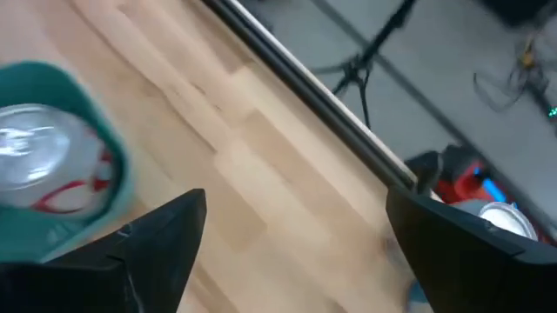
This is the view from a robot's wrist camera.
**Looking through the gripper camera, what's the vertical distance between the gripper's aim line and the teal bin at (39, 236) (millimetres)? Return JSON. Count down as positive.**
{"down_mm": 98}

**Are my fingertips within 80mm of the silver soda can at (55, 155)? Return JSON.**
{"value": false}

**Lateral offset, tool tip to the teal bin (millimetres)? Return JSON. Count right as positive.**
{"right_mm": -223}

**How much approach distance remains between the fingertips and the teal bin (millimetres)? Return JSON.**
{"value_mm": 112}

